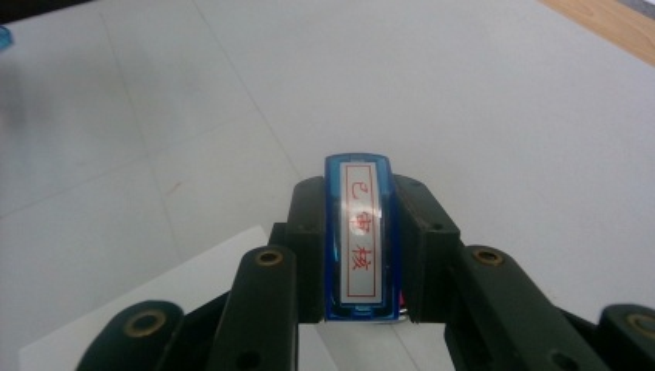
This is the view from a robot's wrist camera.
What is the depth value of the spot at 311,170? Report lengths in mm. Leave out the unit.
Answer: 239
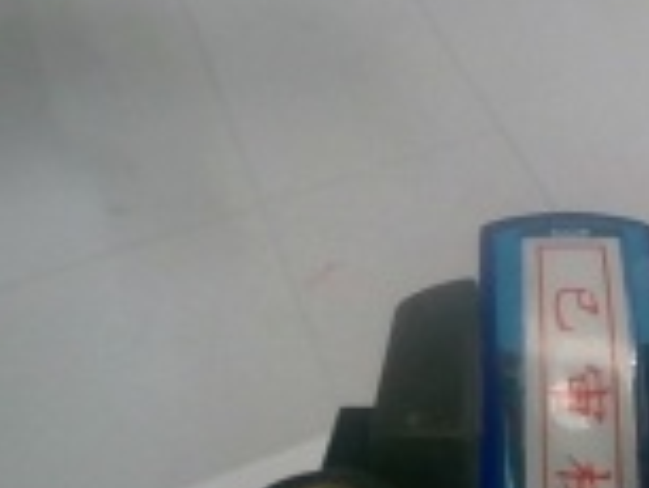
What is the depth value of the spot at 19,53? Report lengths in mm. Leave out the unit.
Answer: 419
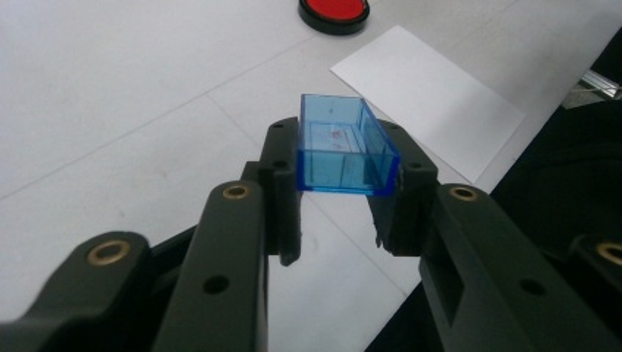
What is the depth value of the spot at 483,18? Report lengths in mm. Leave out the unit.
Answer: 347
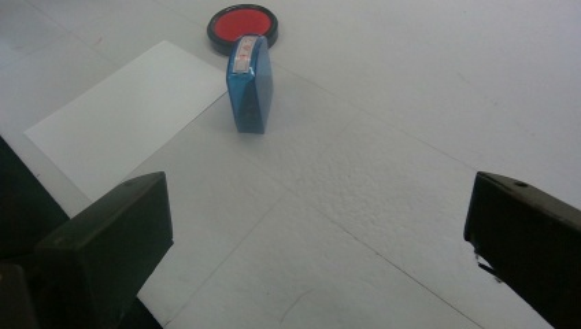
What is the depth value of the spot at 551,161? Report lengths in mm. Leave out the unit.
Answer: 206
